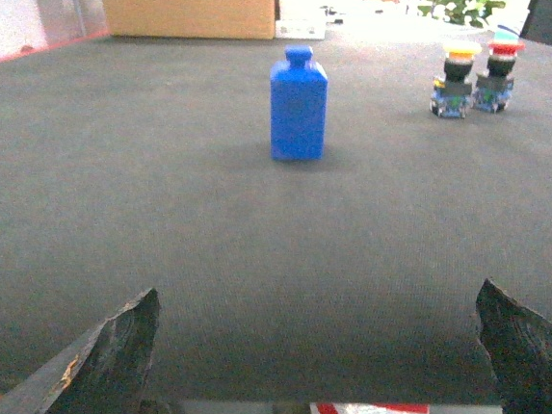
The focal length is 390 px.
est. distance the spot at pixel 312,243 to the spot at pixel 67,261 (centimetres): 14.4
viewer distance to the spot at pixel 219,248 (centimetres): 23.5
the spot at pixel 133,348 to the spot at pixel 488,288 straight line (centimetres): 8.6
